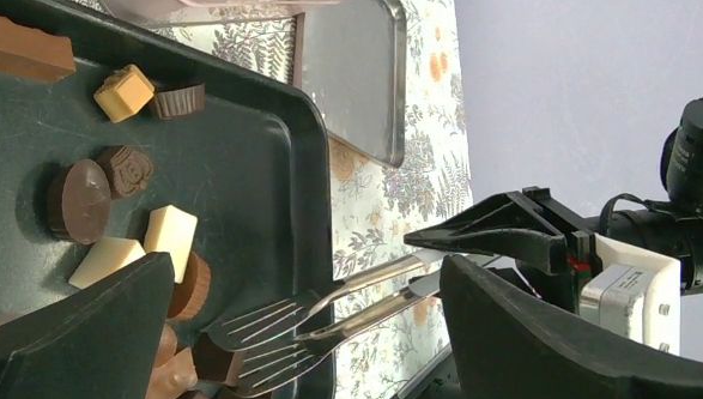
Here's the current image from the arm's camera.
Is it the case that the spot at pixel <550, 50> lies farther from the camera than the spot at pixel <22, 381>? yes
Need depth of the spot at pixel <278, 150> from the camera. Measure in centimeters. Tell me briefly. About 36.7 centimeters from the camera.
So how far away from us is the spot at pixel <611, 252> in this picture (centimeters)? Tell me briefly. Roughly 27.8 centimeters.
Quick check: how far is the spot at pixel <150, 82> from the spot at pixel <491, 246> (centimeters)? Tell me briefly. They're about 22.5 centimeters apart.
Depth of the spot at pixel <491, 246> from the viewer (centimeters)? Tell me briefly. The depth is 33.0 centimeters.
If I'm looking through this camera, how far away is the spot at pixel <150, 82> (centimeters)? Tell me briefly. Maybe 26.7 centimeters.
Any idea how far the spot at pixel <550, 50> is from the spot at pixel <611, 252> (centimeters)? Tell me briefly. It comes to 56.9 centimeters.
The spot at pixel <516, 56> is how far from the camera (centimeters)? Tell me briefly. About 78.9 centimeters from the camera.
